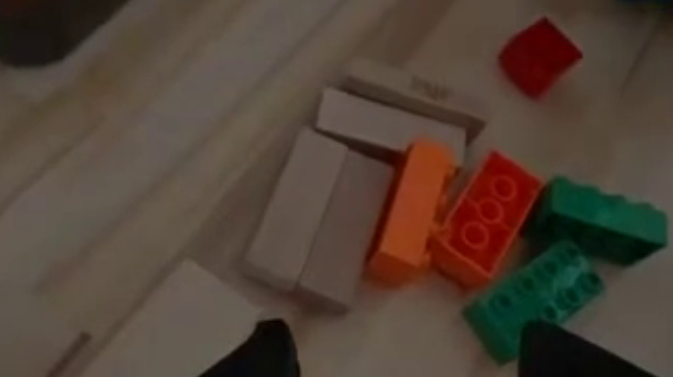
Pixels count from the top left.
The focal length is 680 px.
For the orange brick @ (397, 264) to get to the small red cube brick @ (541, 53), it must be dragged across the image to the right.
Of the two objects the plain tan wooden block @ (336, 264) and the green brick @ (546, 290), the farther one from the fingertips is the green brick.
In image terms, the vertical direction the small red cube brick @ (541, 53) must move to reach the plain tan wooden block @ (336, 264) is down.
